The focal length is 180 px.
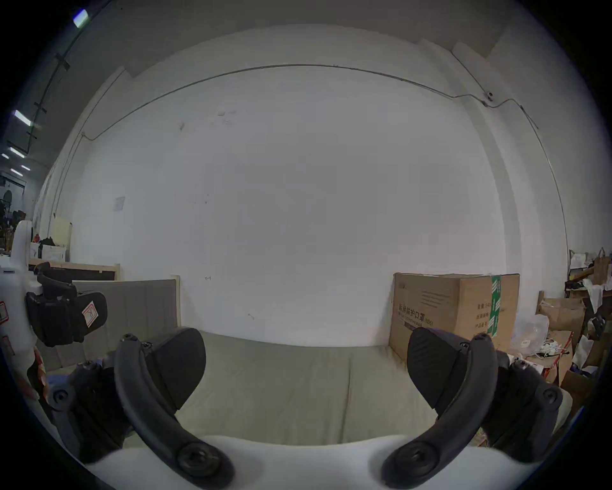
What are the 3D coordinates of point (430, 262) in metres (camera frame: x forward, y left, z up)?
(1.091, -0.884, -0.124)

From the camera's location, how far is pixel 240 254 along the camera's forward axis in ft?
3.74

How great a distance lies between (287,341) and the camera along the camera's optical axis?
106.6 cm

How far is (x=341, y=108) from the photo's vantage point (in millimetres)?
1255

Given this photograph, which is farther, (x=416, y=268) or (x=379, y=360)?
(x=416, y=268)

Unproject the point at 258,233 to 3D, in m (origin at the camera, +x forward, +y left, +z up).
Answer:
(1.154, 0.312, 0.078)

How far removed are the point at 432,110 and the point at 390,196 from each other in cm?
126.7

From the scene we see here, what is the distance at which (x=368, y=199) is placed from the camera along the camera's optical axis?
1.16 m

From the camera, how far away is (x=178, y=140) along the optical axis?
127.4 centimetres

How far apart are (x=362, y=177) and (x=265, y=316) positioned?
1.15 meters

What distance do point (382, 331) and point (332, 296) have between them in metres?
0.44

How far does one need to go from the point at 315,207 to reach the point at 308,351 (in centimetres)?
90.8

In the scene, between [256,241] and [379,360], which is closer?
[379,360]

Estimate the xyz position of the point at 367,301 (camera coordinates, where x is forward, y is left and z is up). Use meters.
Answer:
(1.090, -0.397, -0.363)

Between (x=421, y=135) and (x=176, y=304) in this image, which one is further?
(x=421, y=135)

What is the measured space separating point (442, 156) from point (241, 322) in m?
2.07

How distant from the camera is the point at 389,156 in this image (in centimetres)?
119.2

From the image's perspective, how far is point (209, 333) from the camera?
1047 millimetres

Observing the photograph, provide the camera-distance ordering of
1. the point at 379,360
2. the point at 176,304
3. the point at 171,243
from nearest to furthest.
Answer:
1. the point at 379,360
2. the point at 176,304
3. the point at 171,243

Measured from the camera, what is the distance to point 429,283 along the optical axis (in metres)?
0.71

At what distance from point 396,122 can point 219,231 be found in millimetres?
1706

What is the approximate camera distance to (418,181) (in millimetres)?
1160

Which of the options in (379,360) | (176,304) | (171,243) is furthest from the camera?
(171,243)
